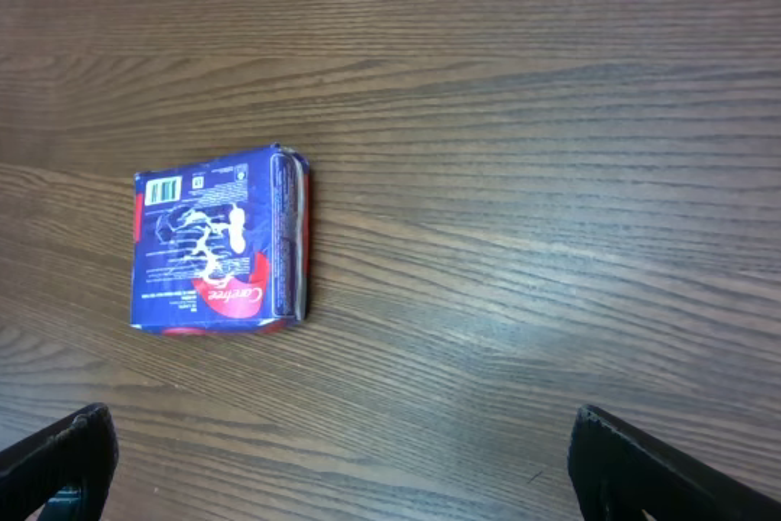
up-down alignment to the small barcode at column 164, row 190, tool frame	Down 2.4 centimeters.
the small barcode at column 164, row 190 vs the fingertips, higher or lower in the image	Higher.
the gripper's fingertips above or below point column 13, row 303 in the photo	Below.
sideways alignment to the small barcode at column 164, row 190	Left 12.9 centimeters.
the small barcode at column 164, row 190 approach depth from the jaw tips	25.5 centimeters.
